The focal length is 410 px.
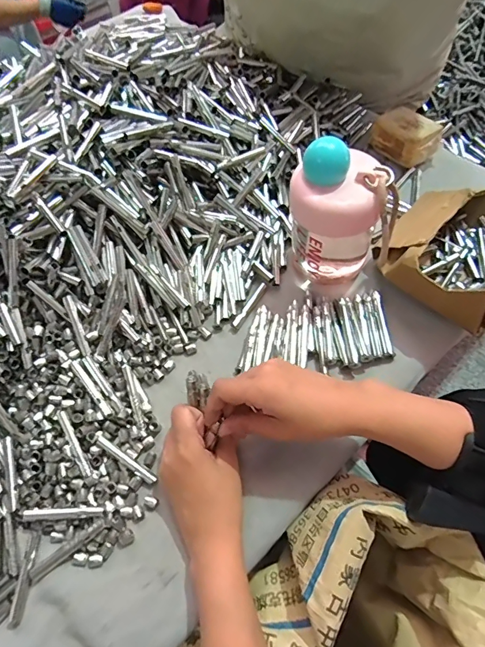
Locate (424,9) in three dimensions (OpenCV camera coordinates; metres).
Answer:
(0.212, -0.366, 0.479)

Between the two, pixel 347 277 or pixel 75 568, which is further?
pixel 347 277

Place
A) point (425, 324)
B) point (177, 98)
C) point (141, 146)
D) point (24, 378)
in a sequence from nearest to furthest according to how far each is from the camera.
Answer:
1. point (24, 378)
2. point (425, 324)
3. point (141, 146)
4. point (177, 98)

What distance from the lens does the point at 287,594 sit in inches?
14.48

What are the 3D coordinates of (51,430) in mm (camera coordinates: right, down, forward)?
(-180, 101, 388)

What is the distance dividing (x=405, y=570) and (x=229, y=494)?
199 millimetres

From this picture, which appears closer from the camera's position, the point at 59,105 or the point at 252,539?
the point at 252,539

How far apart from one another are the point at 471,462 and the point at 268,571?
0.211 metres

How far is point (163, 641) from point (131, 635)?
26 mm

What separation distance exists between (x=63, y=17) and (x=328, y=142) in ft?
4.504

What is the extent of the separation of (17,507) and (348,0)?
633 millimetres

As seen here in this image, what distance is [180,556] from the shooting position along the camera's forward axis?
1.160ft

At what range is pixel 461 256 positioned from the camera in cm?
46.8

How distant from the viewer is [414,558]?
391mm

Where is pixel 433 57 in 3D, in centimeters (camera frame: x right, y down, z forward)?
(28.2, -39.3, 60.7)

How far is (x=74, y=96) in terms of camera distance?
49.8cm

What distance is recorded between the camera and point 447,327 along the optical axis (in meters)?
0.442

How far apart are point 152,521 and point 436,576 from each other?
0.261m

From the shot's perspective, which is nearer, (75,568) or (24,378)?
(75,568)

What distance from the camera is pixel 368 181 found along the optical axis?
0.377 m

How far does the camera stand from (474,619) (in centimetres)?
33.4

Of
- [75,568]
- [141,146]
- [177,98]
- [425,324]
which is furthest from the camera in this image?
[177,98]

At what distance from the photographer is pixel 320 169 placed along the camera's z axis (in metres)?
0.373
